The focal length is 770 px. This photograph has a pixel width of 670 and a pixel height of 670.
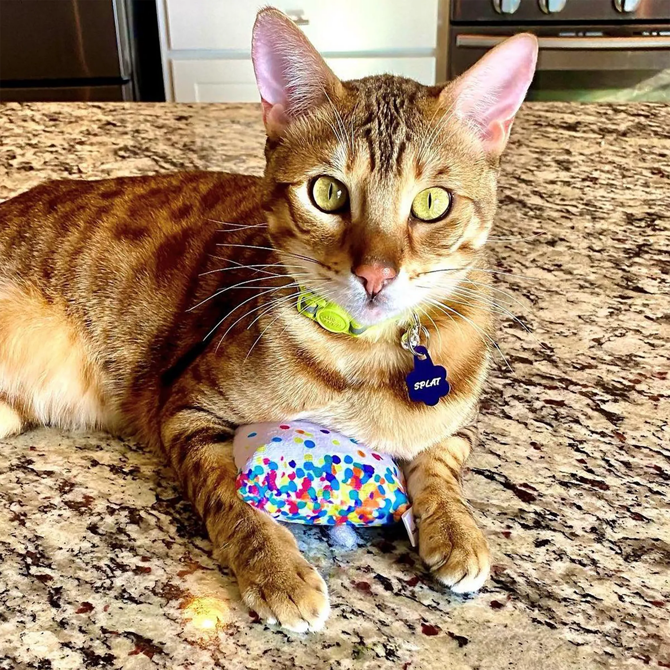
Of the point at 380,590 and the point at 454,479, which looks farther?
the point at 454,479

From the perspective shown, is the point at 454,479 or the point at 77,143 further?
the point at 77,143

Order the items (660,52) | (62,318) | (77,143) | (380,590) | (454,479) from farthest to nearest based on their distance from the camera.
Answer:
(660,52) → (77,143) → (62,318) → (454,479) → (380,590)

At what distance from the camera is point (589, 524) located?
0.89 meters

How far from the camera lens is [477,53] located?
139 inches

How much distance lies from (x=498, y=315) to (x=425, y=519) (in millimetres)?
531

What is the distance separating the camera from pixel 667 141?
1.99 meters

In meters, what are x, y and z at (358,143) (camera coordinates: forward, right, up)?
(1.00, 0.03, 0.25)

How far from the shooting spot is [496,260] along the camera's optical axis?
151 centimetres

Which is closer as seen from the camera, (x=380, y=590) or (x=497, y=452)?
(x=380, y=590)

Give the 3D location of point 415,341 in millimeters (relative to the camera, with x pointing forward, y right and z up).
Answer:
(1031, 107, -9)

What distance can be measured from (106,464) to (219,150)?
3.64 ft

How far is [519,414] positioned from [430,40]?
2.98 m

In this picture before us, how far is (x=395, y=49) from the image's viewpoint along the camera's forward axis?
12.1 ft

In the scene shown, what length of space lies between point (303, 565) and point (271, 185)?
53cm

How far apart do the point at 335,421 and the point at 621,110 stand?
1.64 meters

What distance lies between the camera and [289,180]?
3.43ft

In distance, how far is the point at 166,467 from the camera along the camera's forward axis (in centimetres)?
105

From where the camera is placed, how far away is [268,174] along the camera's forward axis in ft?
3.64

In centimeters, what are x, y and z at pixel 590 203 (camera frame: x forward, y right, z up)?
(171, 56, 29)

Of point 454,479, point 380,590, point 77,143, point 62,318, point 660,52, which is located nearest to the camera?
point 380,590

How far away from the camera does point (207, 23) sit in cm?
368

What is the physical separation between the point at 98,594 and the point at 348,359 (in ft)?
1.43
